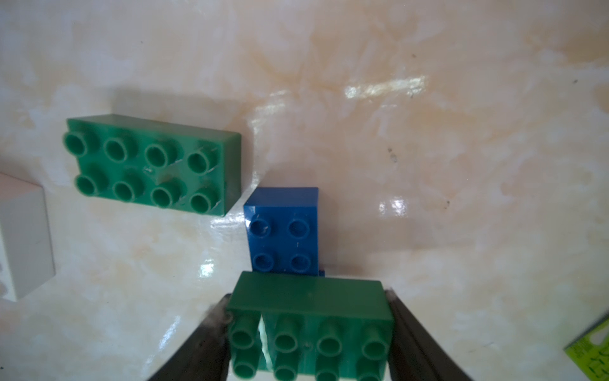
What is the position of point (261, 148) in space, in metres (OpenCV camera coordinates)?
(-0.020, -0.017, 0.101)

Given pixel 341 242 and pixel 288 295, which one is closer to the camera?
pixel 288 295

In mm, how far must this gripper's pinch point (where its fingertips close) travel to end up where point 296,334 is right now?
18

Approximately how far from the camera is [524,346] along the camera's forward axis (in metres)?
0.130

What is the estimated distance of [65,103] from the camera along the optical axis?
0.334ft

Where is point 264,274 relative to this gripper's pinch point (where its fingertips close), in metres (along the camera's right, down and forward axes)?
(-0.018, -0.014, 0.002)

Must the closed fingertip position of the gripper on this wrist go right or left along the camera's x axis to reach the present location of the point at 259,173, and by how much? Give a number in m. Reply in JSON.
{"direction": "left", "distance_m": 0.022}

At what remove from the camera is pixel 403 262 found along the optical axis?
0.116 m

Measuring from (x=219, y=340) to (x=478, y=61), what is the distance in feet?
0.469

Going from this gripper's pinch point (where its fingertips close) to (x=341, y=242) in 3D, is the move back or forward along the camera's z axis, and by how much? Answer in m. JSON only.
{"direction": "forward", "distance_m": 0.020}

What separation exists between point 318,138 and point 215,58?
0.177 feet

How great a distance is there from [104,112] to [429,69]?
147mm

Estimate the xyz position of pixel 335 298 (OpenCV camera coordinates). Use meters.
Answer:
(0.013, 0.041, 0.085)

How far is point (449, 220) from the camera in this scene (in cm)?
10.6

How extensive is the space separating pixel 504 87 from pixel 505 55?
0.036ft

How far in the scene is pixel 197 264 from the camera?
12.8cm

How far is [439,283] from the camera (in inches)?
4.69

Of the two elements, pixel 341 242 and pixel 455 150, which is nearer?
pixel 455 150

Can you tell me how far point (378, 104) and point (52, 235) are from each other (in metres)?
0.198

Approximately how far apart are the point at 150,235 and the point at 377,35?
5.84 inches

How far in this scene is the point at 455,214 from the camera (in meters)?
0.105

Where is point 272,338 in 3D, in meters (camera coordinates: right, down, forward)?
(-0.012, 0.054, 0.081)

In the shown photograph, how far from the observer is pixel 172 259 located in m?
0.128

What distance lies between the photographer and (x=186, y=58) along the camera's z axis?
0.091 metres
